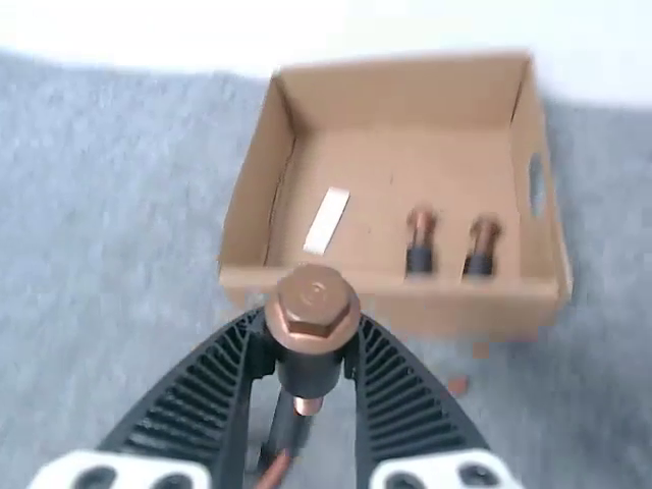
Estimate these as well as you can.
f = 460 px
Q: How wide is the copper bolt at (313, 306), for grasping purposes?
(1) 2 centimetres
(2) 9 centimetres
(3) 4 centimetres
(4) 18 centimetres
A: (1)
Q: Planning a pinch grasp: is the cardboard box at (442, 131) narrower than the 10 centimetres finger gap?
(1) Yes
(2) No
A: (2)
